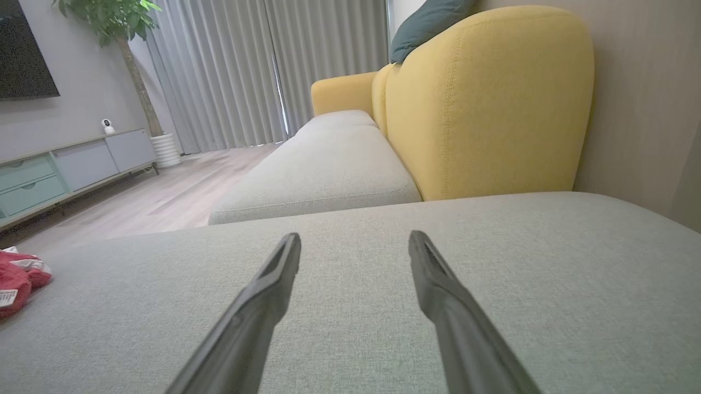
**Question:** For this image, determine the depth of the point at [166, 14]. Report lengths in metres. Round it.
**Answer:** 3.13 m

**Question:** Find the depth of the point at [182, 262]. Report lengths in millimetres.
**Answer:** 370 mm

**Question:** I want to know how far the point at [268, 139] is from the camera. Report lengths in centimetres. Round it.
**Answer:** 377 cm

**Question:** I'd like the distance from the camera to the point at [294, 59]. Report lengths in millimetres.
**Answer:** 3353 mm

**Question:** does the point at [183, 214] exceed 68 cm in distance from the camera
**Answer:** Yes

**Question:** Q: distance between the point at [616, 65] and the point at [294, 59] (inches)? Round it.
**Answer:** 141 in

